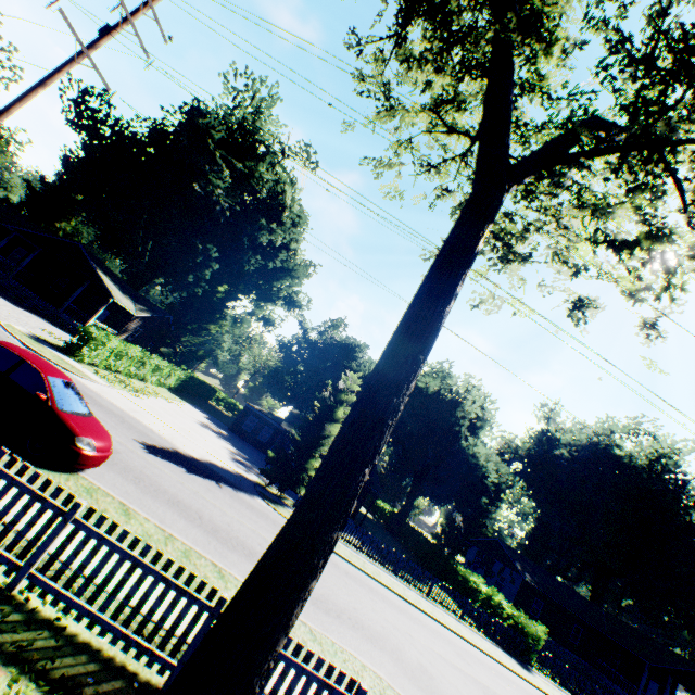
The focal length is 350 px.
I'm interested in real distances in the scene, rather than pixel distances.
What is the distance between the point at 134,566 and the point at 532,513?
288ft

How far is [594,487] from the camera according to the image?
2223 inches

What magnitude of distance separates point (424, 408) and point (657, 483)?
4504 cm

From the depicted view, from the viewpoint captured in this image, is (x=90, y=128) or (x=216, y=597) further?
(x=90, y=128)

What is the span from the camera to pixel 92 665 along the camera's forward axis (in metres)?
4.45

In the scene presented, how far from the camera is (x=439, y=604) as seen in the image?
2192 centimetres

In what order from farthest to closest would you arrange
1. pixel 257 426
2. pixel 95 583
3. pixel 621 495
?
pixel 621 495 → pixel 257 426 → pixel 95 583

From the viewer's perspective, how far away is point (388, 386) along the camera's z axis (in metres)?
3.96

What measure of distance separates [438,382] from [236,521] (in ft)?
115

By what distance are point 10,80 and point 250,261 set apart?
79.0 meters

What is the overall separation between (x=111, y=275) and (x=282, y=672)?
127 ft

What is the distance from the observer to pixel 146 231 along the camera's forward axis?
110ft

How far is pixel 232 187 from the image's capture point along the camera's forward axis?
3900cm

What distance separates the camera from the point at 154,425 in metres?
18.1

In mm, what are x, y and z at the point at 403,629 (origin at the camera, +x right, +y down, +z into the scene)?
(2126, 10713, 13211)

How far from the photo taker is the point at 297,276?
5072cm

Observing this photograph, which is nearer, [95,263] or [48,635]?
[48,635]

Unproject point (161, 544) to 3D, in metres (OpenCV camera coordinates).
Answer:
(-4.21, 4.46, 7.86)

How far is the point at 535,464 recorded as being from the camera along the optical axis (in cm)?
5541

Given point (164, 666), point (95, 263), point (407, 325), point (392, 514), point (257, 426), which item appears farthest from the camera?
point (392, 514)

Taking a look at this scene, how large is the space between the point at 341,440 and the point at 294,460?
1936 centimetres

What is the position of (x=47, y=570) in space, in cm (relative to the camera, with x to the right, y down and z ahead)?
(-419, 311, 484)

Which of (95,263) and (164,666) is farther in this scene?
(95,263)
